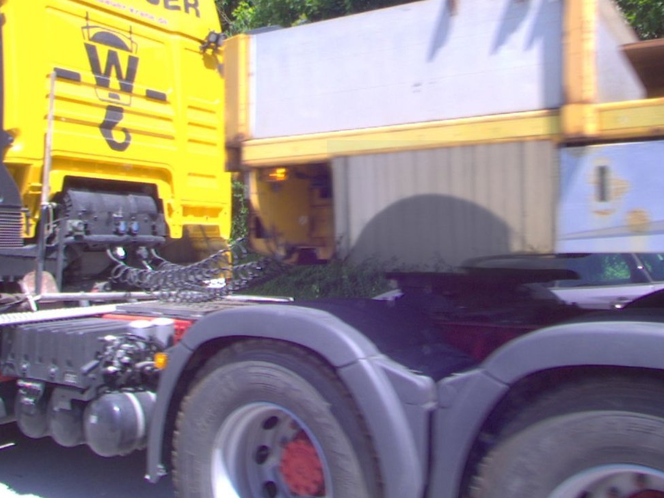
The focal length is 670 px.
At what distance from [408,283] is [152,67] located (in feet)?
11.2

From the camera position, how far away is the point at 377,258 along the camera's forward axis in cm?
279

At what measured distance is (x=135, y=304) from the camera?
487 centimetres

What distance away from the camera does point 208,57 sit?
5.80 meters

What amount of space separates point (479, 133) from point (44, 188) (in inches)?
141

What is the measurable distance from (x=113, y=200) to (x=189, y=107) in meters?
1.05

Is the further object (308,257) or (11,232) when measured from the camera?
(11,232)

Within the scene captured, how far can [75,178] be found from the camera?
4820 millimetres

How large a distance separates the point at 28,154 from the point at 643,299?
12.7ft

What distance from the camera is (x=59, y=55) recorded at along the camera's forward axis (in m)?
4.68

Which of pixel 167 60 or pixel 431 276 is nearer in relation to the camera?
pixel 431 276

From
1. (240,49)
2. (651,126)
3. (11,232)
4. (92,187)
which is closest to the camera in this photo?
(651,126)

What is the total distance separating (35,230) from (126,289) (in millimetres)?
861

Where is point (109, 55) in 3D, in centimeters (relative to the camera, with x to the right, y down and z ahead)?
(-163, -137, 500)

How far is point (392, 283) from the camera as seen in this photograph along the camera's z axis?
2830 millimetres

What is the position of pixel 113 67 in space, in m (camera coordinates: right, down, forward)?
(-1.59, -1.28, 4.97)

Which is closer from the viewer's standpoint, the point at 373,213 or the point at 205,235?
the point at 373,213

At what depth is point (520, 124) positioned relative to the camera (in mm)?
1972

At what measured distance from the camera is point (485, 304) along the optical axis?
11.0ft

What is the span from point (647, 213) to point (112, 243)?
3871 mm

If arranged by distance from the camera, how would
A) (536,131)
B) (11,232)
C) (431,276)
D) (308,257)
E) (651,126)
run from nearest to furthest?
(651,126) < (536,131) < (431,276) < (308,257) < (11,232)

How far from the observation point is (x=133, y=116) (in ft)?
16.9

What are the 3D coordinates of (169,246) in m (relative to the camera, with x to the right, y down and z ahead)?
(-1.38, -0.03, 5.85)
